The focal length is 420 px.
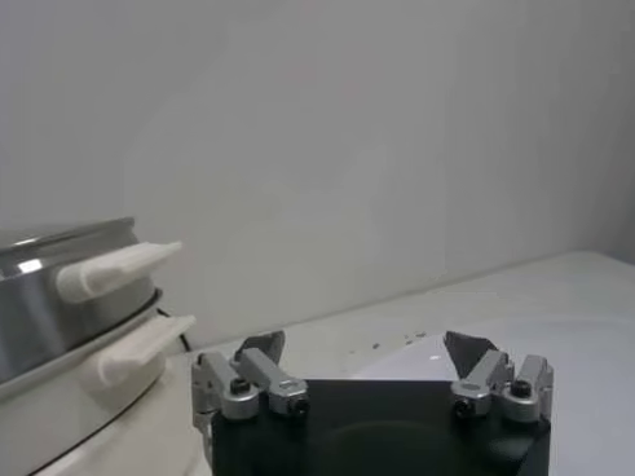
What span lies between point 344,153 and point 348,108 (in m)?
0.063

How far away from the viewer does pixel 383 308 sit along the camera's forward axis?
0.616 metres

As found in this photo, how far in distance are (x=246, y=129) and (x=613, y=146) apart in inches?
20.90

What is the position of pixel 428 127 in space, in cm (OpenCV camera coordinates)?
(15.9, -15.8, 59.4)

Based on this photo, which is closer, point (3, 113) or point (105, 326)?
point (105, 326)

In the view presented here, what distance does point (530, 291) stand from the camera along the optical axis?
1.714 feet

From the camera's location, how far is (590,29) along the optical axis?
0.553 m

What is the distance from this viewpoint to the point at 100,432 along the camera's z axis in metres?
0.273

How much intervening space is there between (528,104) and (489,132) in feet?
0.216

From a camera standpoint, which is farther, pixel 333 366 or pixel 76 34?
pixel 76 34

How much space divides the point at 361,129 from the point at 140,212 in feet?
1.167

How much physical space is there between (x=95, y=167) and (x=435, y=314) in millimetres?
541

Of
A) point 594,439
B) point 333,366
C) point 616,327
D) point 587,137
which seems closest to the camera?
point 594,439

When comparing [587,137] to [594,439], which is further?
[587,137]

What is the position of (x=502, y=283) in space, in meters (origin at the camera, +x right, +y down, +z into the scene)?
(0.258, 0.064, 0.573)

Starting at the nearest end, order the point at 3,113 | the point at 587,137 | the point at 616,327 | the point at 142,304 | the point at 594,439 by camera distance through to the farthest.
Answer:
the point at 594,439
the point at 142,304
the point at 616,327
the point at 587,137
the point at 3,113

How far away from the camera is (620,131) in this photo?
57.3 cm

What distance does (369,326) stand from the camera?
0.565 m

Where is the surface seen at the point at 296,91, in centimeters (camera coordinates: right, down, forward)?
(-2.8, -20.8, 60.5)

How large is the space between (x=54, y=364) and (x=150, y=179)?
0.440 meters

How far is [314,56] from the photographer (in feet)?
1.950

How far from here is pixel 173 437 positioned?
0.328 metres

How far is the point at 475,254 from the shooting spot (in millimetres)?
622
